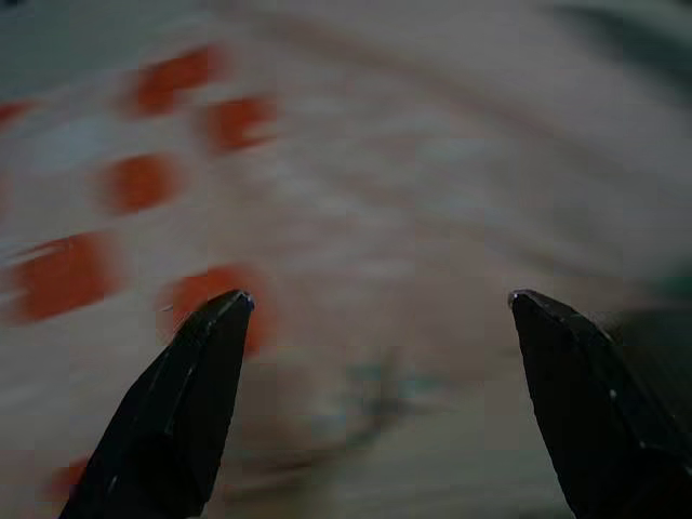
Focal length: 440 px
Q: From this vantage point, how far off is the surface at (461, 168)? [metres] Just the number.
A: 0.215
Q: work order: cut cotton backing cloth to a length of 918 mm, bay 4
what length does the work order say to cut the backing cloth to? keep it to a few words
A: 918 mm
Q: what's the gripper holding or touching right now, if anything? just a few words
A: nothing that i can see
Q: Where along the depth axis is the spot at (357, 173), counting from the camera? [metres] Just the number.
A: 0.236
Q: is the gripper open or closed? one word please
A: open
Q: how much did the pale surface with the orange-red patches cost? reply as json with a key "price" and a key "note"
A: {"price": null, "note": "can't tell the price from a photo"}
